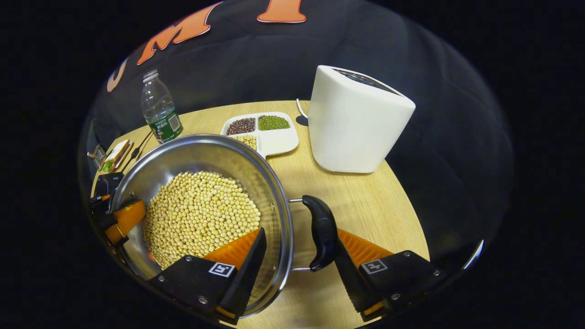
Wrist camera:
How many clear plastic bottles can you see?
There is one clear plastic bottle.
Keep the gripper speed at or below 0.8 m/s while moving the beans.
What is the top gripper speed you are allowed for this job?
The top gripper speed allowed is 0.8 m/s.
How far does pixel x=185, y=209 lie from the point of view of this shot? I need it in metres. A rough figure will do. Answer in a sentence.
The distance from the camera to pixel x=185, y=209 is 0.16 m.
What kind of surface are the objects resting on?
A light wooden tabletop.
Is pixel x=202, y=175 in front of pixel x=358, y=177, as seen from the camera? Write 1 for yes and 0 for no.
1
Looking at this photo, what's the depth of pixel x=206, y=213? I need it in metres. A rough figure will do. Answer in a sentence.
Along the camera's viewing axis, pixel x=206, y=213 is 0.17 m out.
Hey, which is nearer the camera, pixel x=349, y=268 or the pot @ x=201, y=155? Answer in a sentence.
Of pixel x=349, y=268 and the pot @ x=201, y=155, the shallower in depth is pixel x=349, y=268.
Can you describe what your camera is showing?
A metal pot of pale yellow beans sits on a table near my black and orange gripper fingers, with a bottle, a divided white dish of beans and a white appliance behind it.
